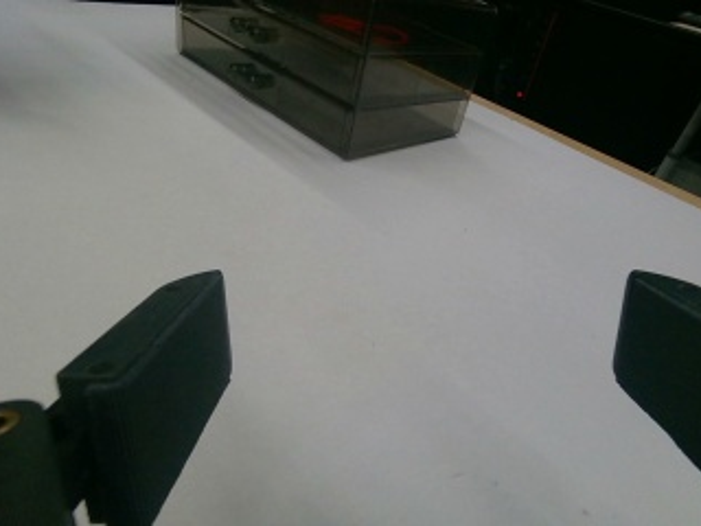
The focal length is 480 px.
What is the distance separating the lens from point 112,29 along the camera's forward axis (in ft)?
1.550

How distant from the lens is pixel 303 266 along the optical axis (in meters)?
0.225

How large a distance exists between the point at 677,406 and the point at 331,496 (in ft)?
0.318

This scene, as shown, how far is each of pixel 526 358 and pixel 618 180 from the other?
0.272m

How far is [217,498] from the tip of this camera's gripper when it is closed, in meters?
0.083

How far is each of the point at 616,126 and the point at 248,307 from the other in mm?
1868

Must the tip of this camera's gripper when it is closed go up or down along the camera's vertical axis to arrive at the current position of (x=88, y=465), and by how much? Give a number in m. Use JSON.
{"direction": "down", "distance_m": 0.018}

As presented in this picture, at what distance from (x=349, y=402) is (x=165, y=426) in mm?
105

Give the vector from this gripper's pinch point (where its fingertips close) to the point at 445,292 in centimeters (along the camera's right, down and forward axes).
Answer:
(3.0, 0.8, 11.7)

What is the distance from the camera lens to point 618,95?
5.418 ft

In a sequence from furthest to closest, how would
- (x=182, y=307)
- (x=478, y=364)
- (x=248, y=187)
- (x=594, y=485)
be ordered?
1. (x=248, y=187)
2. (x=478, y=364)
3. (x=594, y=485)
4. (x=182, y=307)

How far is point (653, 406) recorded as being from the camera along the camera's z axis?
0.087 m

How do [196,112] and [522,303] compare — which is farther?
[196,112]

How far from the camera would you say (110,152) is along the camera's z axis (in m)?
0.281

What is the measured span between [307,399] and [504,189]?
23.3cm

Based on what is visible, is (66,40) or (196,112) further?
(66,40)

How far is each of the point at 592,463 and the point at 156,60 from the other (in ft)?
1.444

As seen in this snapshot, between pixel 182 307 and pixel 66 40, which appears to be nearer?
pixel 182 307

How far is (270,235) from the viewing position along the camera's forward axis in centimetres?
24.2

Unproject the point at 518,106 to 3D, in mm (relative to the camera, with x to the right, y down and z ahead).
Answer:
(720, -672, 1998)

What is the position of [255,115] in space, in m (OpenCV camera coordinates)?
(-0.071, -0.111, 0.362)

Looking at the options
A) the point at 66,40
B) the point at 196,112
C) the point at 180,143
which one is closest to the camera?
the point at 180,143

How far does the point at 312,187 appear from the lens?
11.39 inches

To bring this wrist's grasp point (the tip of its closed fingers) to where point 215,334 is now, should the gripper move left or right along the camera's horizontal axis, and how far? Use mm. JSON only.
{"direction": "left", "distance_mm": 40}

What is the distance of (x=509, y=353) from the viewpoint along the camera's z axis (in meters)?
0.201

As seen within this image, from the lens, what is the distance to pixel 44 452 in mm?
52

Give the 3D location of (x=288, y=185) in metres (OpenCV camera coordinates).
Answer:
(-0.037, -0.046, 0.286)
